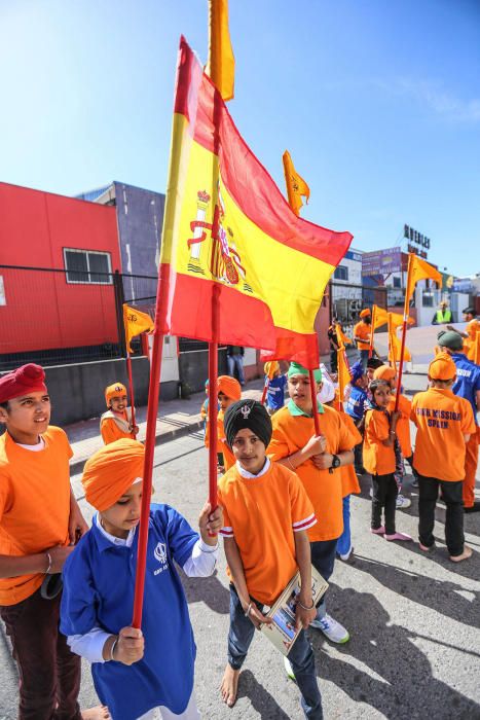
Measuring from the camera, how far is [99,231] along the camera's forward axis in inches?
494

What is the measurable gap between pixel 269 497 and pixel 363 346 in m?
6.50

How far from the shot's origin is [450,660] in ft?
7.50

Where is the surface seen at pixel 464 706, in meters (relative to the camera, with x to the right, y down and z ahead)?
(1.25, 1.93, 2.02)

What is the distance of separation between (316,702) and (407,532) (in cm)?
225

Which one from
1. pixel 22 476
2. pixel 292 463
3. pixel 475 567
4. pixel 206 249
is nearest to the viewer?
pixel 206 249

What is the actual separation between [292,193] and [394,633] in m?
3.27

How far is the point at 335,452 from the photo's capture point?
8.30 feet

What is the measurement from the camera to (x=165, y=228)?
45.0 inches

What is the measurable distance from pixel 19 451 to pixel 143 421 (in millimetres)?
6789

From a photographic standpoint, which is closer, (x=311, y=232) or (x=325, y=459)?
(x=311, y=232)

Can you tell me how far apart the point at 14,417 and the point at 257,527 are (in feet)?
4.54

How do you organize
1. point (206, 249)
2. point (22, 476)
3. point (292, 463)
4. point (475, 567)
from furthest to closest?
point (475, 567) > point (292, 463) > point (22, 476) > point (206, 249)

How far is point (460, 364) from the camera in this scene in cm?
433

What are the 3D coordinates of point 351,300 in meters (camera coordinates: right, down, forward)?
(6.18, -3.29, 20.16)

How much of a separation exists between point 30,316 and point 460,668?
11457mm

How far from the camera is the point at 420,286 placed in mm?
39188

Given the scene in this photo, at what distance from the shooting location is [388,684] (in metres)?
2.16

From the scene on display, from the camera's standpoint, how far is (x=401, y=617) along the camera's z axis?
2.65 meters

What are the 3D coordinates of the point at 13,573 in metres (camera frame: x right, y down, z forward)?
(-1.04, 0.98, 1.67)

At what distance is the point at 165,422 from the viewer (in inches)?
317

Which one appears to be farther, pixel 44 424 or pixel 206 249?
pixel 44 424
